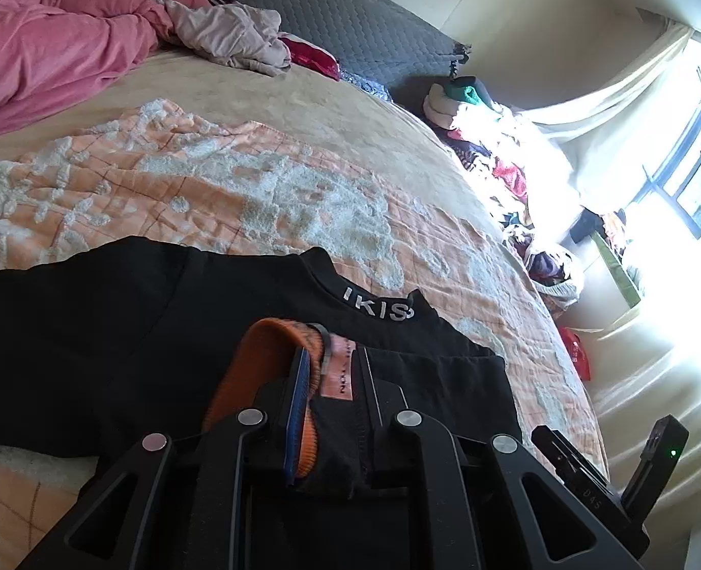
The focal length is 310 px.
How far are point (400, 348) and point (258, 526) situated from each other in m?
0.203

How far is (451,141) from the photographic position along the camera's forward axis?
1511 millimetres

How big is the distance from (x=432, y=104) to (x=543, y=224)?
1.006 meters

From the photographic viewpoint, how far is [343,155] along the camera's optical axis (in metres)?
0.600

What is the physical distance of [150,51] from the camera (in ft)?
1.916

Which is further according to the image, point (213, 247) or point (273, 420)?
point (213, 247)

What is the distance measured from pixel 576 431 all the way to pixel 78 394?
0.631 meters

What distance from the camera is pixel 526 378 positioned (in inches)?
16.09

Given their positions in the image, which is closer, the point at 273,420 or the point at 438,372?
the point at 273,420

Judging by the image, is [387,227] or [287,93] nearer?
[387,227]

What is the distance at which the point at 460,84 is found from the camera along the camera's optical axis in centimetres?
149.9

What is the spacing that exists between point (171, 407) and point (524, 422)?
395 mm

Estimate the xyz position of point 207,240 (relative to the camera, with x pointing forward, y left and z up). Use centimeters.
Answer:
(26.9, 13.3, 4.2)

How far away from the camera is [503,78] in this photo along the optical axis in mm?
1724

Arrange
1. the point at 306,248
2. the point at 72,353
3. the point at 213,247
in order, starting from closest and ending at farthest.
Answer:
the point at 72,353
the point at 213,247
the point at 306,248

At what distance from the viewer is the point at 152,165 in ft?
0.936

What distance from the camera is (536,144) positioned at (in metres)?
1.548

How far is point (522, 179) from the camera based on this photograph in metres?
1.549

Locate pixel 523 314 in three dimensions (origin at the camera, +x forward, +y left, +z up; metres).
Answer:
(0.548, -0.340, -0.057)

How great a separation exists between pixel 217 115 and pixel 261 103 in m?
0.184

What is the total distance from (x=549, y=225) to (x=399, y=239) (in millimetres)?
1702

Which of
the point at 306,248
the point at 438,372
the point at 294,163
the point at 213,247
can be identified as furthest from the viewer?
the point at 294,163

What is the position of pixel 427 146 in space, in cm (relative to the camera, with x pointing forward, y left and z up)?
(113.0, -31.1, 54.5)
